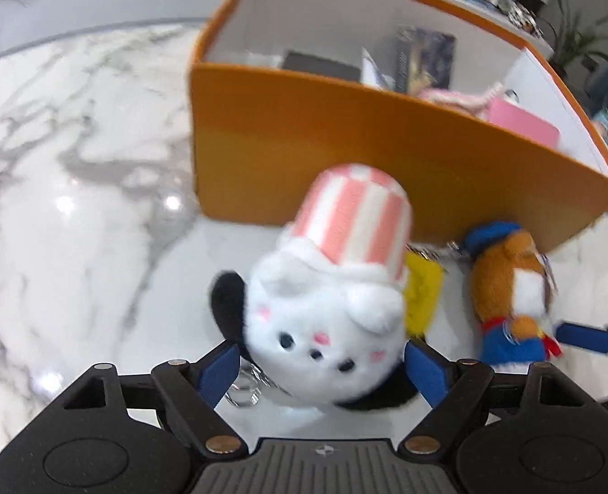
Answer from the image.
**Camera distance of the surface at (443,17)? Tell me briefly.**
Around 257 millimetres.

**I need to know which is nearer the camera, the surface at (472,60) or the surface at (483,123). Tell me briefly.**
Going with the surface at (483,123).

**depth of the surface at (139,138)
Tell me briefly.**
Roughly 242 millimetres.

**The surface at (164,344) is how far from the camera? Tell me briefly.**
Estimated at 175 millimetres.

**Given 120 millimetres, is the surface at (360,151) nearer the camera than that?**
No

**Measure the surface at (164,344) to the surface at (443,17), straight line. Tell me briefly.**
approx 364 millimetres

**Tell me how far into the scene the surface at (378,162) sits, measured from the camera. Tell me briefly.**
Roughly 165 millimetres.

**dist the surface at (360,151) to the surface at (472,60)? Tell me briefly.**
Close to 260 millimetres.

